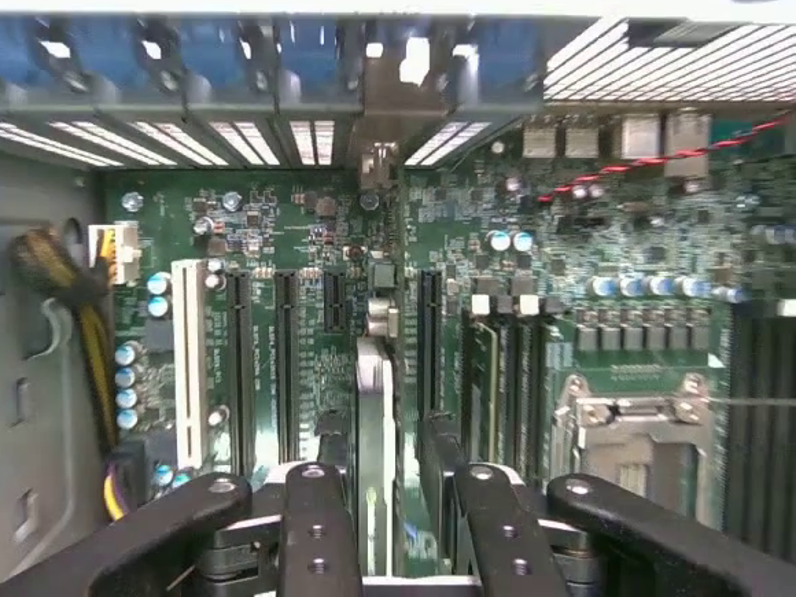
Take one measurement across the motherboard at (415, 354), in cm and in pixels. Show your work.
True size ≈ 27.2 cm
Edges: (119, 393), (731, 314)
Apparent size = √((731 − 119)² + (393 − 314)²) = 617 px
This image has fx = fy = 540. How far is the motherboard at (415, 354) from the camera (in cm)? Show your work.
Depth = focal length × true size ÷ apparent size = 540 × 27.2 ÷ 617 = 23.8 cm
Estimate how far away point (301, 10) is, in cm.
8.1
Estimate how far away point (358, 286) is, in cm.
23.3
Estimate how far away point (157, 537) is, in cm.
8.3
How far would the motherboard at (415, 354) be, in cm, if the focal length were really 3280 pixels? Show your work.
Depth = focal length × true size ÷ apparent size = 3280 × 27.2 ÷ 617 = 144.6 cm
